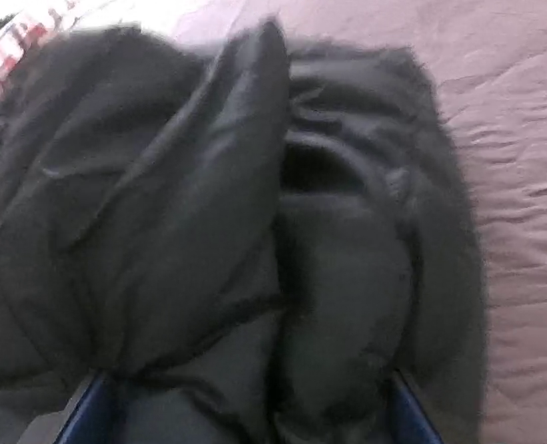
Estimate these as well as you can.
pixel (531, 241) depth estimate = 0.17 m
pixel (342, 98) distance to camera = 0.16 m
viewer distance to pixel (450, 65) = 0.27 m
farther from viewpoint pixel (203, 224) vs pixel (496, 42) = pixel (496, 42)
depth to pixel (32, 373) = 0.11 m
pixel (200, 291) observed depth = 0.11 m
point-to-point distance pixel (531, 241)–pixel (342, 98) = 0.11 m
